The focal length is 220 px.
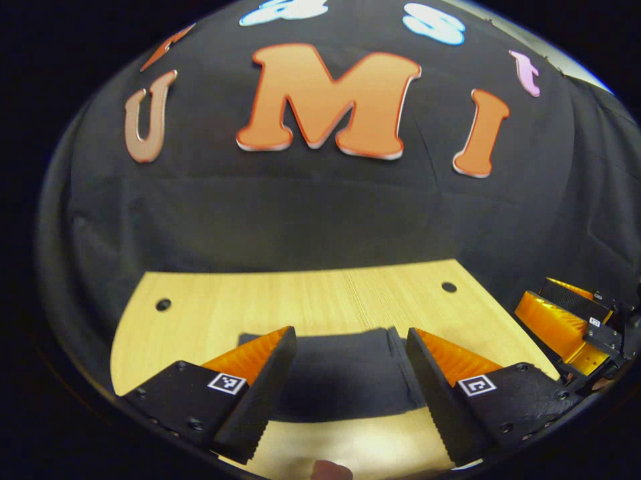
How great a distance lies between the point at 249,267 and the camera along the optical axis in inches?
24.14

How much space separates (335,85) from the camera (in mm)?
330

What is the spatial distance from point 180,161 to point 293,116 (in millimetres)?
287

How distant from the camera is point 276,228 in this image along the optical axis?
54.7 cm

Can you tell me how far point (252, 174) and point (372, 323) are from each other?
0.493 m

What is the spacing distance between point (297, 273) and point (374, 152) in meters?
0.444

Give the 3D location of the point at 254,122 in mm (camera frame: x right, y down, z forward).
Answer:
(-150, -278, 372)

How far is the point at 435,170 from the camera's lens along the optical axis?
46.3cm

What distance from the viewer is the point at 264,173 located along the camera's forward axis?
452 millimetres

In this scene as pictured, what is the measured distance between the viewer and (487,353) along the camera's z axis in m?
0.352

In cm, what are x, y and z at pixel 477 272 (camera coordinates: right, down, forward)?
(66.6, 15.8, 72.3)

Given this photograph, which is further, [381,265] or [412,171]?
[381,265]

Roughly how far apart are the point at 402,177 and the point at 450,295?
1.452 feet

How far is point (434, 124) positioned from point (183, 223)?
0.688 meters

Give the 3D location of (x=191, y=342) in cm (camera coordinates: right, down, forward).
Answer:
(-31.8, 26.5, 38.2)

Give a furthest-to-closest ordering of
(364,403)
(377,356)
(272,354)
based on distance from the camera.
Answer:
(377,356), (364,403), (272,354)

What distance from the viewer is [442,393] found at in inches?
2.29

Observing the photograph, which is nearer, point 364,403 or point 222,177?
point 364,403

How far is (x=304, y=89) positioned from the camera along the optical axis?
0.333 m

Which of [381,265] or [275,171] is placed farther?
[381,265]

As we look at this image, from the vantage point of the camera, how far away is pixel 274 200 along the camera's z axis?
19.57 inches

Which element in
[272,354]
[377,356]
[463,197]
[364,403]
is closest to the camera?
[272,354]

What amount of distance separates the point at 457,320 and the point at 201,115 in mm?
881
